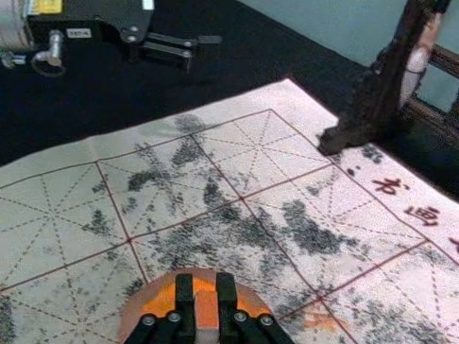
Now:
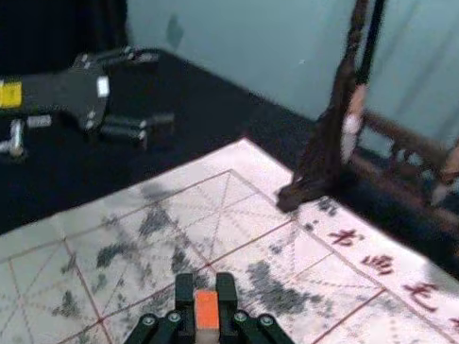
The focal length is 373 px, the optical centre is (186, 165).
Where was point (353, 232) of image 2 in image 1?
[398, 181]
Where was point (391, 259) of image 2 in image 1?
[437, 212]
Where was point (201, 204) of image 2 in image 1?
[238, 140]
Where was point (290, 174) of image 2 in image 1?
[335, 118]
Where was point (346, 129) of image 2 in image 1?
[410, 66]
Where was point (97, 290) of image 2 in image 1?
[127, 212]
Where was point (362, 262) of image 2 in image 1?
[405, 211]
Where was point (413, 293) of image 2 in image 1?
[458, 247]
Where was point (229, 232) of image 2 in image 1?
[266, 170]
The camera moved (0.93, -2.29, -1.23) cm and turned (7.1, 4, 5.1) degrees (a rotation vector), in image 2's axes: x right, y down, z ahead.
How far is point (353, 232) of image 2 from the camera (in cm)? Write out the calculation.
In image 1: (398, 181)
Lens distortion: small
With the camera's turn undone = (398, 181) rotated by (-7.1, -4, -5.1) degrees = (369, 209)
Parallax in y = 209 - 232 = -23 px
Pixels from centre = 209 - 165 = 44 px
Depth = (focal length · move down - pixels from centre · move ahead) / parallax = (373 · (-2.29) - 44 · (-1.23)) / (-23) = (-854.17 - (-54.12)) / (-23) = -800.05 / (-23) = 34.8 cm
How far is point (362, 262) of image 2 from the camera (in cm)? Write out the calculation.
In image 1: (405, 211)
Lens distortion: small
With the camera's turn undone = (405, 211) rotated by (-7.1, -4, -5.1) degrees = (380, 238)
Parallax in y = 238 - 262 = -24 px
Pixels from centre = 238 - 165 = 73 px
Depth = (focal length · move down - pixels from centre · move ahead) / parallax = (373 · (-2.29) - 73 · (-1.23)) / (-24) = (-854.17 - (-89.79)) / (-24) = -764.38 / (-24) = 31.8 cm
